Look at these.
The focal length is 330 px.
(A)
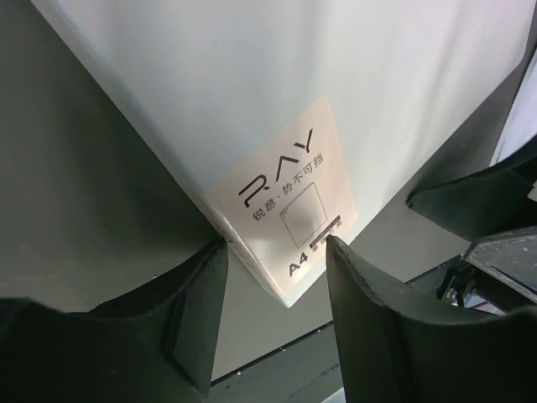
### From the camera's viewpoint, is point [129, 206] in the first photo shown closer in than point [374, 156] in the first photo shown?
yes

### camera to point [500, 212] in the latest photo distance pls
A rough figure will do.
0.24 m

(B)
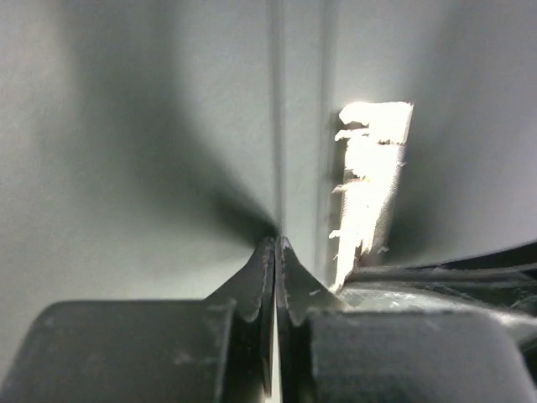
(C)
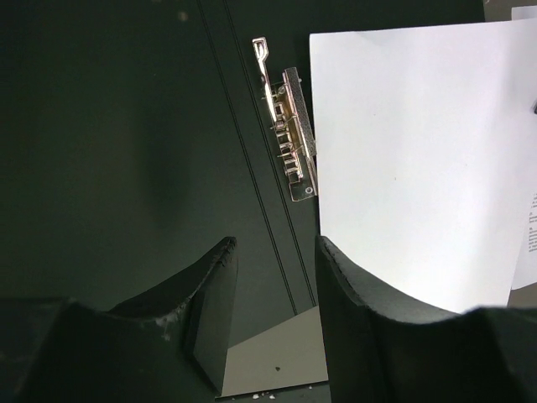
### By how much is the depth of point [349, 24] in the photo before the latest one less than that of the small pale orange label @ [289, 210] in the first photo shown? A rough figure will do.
0.03 m

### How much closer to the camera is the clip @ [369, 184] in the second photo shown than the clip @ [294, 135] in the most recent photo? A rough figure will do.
0.12 m

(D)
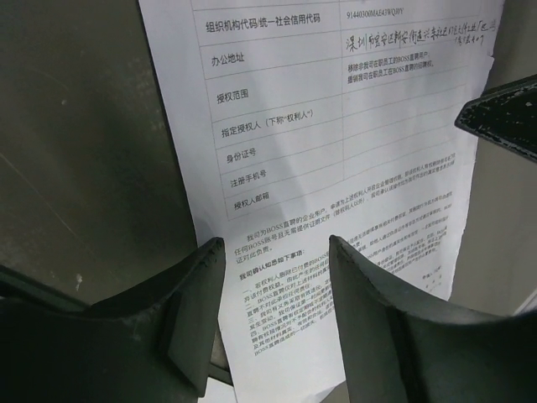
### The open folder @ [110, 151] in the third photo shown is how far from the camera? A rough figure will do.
0.24 m

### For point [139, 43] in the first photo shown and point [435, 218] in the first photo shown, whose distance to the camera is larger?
point [435, 218] in the first photo shown

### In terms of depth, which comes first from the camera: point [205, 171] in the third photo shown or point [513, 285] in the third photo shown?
point [205, 171] in the third photo shown

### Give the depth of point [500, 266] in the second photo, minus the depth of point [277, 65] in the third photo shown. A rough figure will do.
-0.13 m

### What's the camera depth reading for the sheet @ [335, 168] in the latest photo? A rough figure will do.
0.17 m

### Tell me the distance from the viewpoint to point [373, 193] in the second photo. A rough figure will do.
0.16 m

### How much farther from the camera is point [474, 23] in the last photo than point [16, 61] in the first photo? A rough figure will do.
0.11 m

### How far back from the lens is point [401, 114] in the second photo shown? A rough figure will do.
0.14 m

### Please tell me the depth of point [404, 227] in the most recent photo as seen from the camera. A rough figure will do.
0.22 m

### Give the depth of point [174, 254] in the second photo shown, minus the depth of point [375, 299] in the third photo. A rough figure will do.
0.06 m

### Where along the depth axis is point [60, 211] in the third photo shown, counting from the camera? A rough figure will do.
0.24 m

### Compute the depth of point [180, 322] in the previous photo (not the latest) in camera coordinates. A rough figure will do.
0.07 m

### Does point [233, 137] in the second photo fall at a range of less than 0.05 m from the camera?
no

